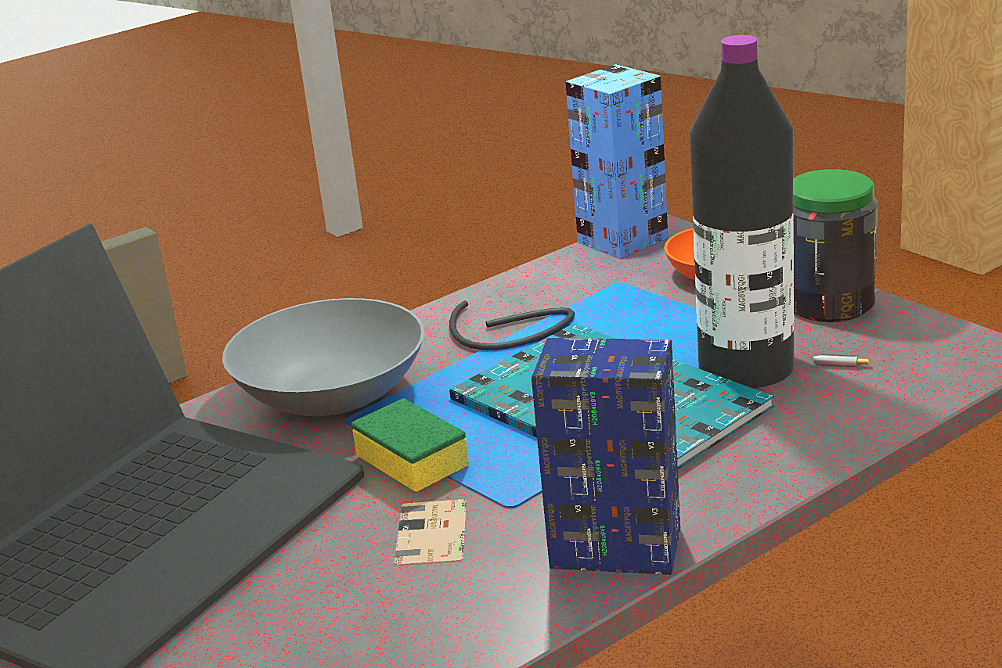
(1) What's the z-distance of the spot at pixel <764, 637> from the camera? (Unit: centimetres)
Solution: ~223 cm
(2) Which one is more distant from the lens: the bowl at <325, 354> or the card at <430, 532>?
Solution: The bowl
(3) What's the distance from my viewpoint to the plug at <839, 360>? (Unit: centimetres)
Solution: ~138 cm
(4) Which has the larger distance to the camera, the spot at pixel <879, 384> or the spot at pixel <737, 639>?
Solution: The spot at pixel <737, 639>
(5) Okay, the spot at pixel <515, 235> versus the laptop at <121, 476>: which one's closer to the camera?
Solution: The laptop at <121, 476>
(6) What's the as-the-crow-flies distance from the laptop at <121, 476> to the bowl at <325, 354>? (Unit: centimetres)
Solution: ~25 cm
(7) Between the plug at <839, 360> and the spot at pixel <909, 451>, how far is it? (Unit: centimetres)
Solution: ~14 cm
